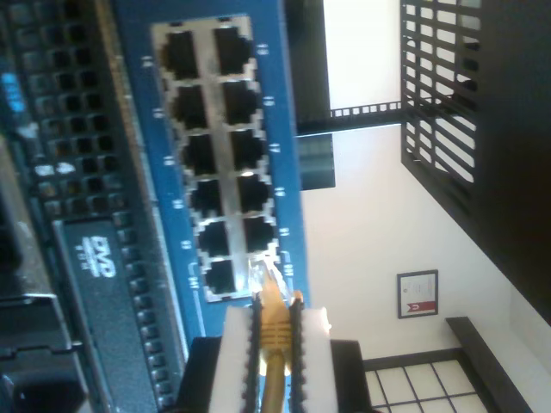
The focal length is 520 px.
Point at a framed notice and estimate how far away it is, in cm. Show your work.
Pixel: (417, 287)
Opposite edges: (398, 294), (437, 294)
Size in the image = 437 - 398 = 39 px
Actual size ≈ 29.6 cm
Distance from the camera = focal length × actual size / size in the image = 520 × 29.6 / 39 = 394.7 cm
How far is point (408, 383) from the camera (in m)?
3.80
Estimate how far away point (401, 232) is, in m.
3.51
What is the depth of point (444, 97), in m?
0.45
